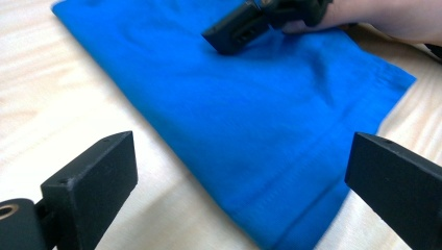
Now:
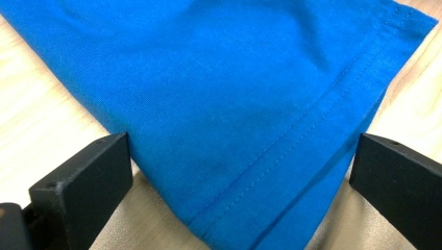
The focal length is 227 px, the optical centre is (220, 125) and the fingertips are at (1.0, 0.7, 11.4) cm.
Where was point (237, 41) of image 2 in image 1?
[266, 78]
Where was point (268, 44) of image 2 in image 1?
[290, 84]
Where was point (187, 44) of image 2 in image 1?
[224, 74]
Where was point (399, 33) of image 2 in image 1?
[389, 85]
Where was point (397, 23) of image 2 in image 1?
[387, 77]
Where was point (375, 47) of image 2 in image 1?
[371, 93]
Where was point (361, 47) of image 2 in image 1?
[360, 92]
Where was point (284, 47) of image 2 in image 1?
[299, 86]
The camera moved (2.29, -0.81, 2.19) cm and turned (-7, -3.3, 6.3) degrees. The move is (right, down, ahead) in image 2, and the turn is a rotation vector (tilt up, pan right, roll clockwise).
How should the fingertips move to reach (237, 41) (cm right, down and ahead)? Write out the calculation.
In image 1: (266, 78)
Lens distortion: small
Without the rotation = (266, 78) rotated by (7, 3.3, -6.3) degrees = (274, 42)
Disparity in x = 274 − 237 = 37 px
Pixels from centre = 274 − 220 = 54 px
Depth = (focal length × move right − pixels from centre × move ahead) / disparity = (227 × 2.29 − 54 × 2.19) / 37 = (519.83 − 118.26) / 37 = 401.57 / 37 = 10.9 cm
Right of the camera = (x − centre x) × depth / focal length = (237 − 220) × 10.9 / 227 = 0.8 cm
Down from the camera = (y − centre y) × depth / focal length = (41 − 125) × 10.9 / 227 = -4.0 cm
From the fingertips = (right, down, depth) − fingertips = (0.8, -4.0, 10.9) − (1.0, 0.7, 11.4) = (-0.2, -4.7, -0.5) cm
Would the fingertips close on that exact spot? no
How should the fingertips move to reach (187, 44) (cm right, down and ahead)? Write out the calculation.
In image 1: (224, 74)
Lens distortion: small
Without the rotation = (224, 74) rotated by (7, 3.3, -6.3) degrees = (230, 43)
Disparity in x = 230 − 187 = 43 px
Pixels from centre = 230 − 220 = 10 px
Depth = (focal length × move right − pixels from centre × move ahead) / disparity = (227 × 2.29 − 10 × 2.19) / 43 = (519.83 − 21.9) / 43 = 497.93 / 43 = 11.6 cm
Right of the camera = (x − centre x) × depth / focal length = (187 − 220) × 11.6 / 227 = -1.7 cm
Down from the camera = (y − centre y) × depth / focal length = (44 − 125) × 11.6 / 227 = -4.1 cm
From the fingertips = (right, down, depth) − fingertips = (-1.7, -4.1, 11.6) − (1.0, 0.7, 11.4) = (-2.7, -4.8, 0.2) cm
Would the fingertips close on that exact spot? no
